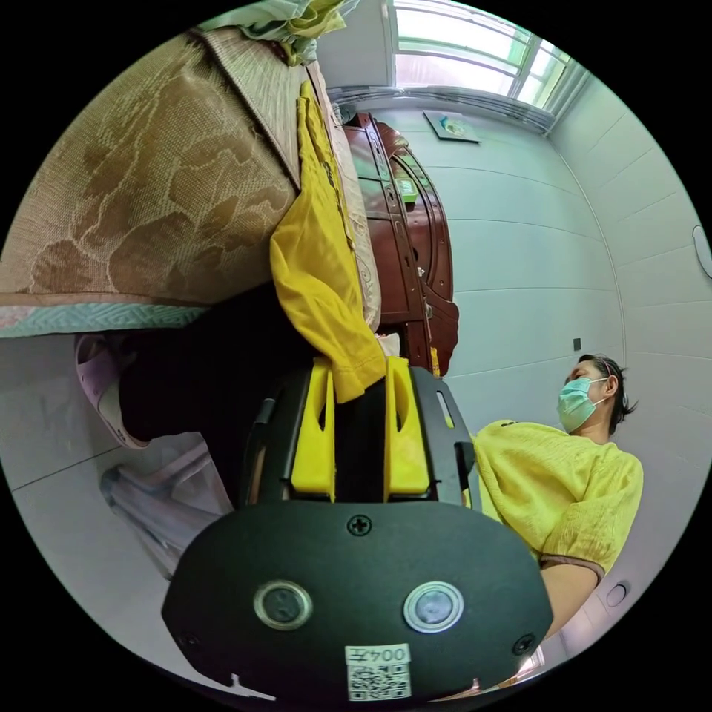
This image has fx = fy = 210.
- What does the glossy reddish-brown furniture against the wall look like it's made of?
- Dark polished wood
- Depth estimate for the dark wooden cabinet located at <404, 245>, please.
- 1.044 m
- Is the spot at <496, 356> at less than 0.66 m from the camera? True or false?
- False
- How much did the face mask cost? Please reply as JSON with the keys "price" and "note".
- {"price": null, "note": "The photo doesn't show what the mask cost, so I can't tell."}
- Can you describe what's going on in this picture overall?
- A black gripper with yellow jaws is at a piece of yellow fabric lying along a brown, leaf-patterned surface that looks like bedding. A person in a yellow top and a light green face mask is beside it, in a pale-walled room with a window and dark reddish furniture. The view is a round fisheye image that appears turned on its side.
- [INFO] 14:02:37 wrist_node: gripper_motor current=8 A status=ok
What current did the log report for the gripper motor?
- The log reported a gripper motor current of 8 A.
